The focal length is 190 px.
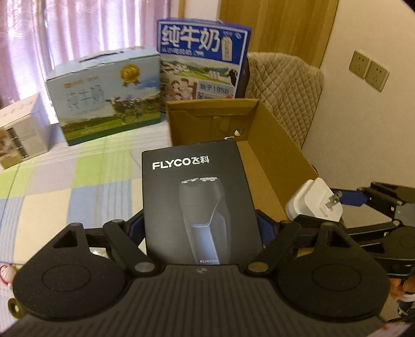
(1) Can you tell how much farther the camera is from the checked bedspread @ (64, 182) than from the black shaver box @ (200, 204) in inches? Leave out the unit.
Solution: 9.4
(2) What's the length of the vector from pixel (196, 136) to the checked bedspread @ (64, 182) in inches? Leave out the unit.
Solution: 13.1
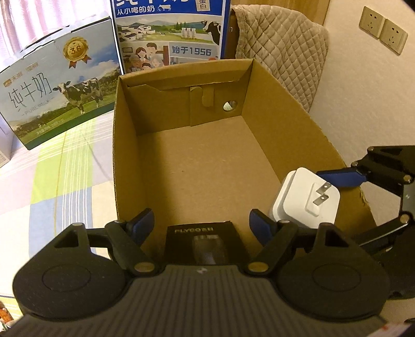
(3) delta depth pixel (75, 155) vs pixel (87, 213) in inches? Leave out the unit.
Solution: 2.2
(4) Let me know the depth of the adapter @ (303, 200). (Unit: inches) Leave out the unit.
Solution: 6.0
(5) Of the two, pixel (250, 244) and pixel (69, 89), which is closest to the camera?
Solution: pixel (250, 244)
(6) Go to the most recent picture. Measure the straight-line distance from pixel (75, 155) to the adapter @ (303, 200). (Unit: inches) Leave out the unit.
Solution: 14.6
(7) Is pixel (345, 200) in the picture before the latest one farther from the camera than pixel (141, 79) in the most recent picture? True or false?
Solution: False
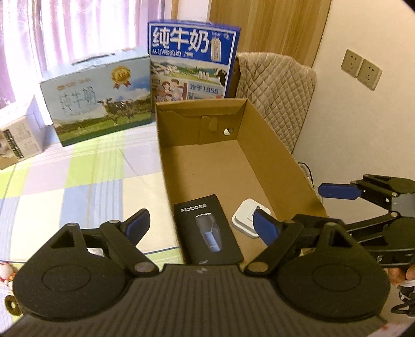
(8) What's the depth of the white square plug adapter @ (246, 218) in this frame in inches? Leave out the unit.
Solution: 13.3
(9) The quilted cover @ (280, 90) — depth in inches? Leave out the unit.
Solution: 25.8
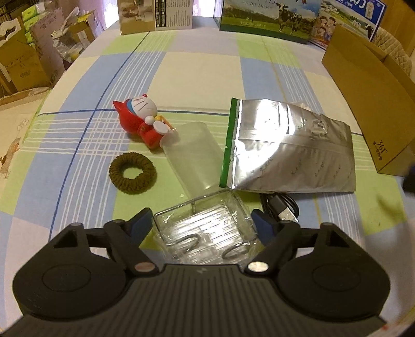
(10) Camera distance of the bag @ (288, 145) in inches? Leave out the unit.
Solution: 6.1
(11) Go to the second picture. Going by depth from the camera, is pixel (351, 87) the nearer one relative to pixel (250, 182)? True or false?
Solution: False
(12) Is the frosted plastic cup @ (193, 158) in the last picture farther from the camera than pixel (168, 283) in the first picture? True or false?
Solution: True
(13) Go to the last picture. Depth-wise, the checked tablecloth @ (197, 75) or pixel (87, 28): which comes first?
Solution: checked tablecloth @ (197, 75)
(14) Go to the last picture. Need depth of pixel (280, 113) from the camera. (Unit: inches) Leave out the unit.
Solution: 6.3
